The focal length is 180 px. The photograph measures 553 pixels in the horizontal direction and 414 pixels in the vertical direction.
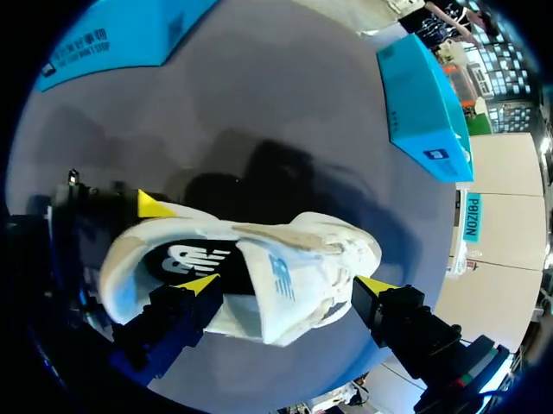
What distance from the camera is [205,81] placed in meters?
0.163

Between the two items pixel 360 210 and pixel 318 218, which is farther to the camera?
pixel 360 210

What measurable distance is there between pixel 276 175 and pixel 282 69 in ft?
0.540

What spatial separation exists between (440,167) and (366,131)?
0.909ft

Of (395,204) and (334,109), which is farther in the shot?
(395,204)

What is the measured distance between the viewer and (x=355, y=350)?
30.8cm

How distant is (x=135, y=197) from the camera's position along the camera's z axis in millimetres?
95

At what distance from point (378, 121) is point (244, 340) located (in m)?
0.437

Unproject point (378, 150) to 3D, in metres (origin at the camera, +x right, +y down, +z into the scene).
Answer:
(0.163, -0.112, 0.289)

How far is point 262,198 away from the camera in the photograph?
204mm

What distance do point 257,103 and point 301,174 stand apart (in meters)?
0.108

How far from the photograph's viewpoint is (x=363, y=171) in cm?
27.3

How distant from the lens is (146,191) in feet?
0.484

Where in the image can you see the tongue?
(276,263)

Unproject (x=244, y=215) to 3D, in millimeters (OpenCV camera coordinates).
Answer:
(-48, 3, 196)

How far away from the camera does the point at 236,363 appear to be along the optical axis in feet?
0.636

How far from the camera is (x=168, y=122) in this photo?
0.496 feet
